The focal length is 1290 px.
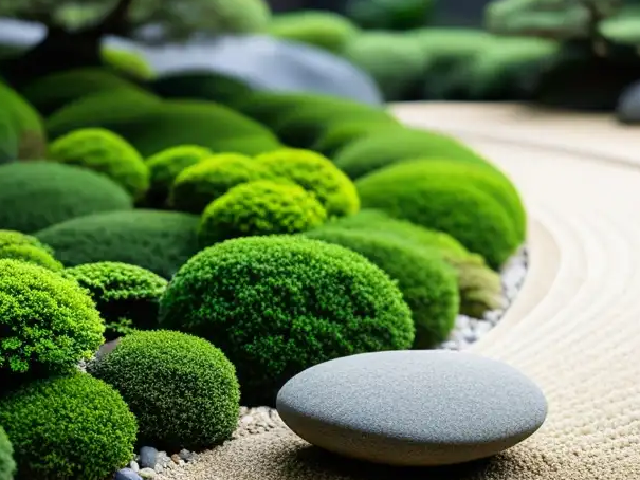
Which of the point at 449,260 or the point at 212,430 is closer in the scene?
the point at 212,430

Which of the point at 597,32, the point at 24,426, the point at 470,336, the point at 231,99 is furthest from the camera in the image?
the point at 597,32

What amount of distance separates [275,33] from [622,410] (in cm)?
1115

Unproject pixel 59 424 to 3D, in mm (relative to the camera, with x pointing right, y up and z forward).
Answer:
(-686, -487, 3469)

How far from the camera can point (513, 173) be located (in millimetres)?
9225

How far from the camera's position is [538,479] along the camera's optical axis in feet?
12.1

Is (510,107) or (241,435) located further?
(510,107)

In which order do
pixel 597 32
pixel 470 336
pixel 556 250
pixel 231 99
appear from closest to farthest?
pixel 470 336, pixel 556 250, pixel 231 99, pixel 597 32

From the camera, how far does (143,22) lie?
11.4m

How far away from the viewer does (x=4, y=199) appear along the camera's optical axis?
611cm

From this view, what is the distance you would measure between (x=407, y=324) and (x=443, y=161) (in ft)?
8.81

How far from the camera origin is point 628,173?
9.12 meters

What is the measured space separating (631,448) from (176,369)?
1.41 m

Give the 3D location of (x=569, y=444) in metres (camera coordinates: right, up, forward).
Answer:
(0.78, -0.64, 4.00)

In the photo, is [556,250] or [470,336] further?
[556,250]

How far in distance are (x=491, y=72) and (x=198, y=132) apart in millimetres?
7186

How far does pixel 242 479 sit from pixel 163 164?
134 inches

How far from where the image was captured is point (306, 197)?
5565mm

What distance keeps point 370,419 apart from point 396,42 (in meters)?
11.6

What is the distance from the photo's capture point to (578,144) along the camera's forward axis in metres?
10.6

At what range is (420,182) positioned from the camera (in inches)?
254

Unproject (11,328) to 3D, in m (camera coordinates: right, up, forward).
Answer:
(-0.85, -0.24, 3.61)

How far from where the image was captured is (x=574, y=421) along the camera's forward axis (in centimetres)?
423
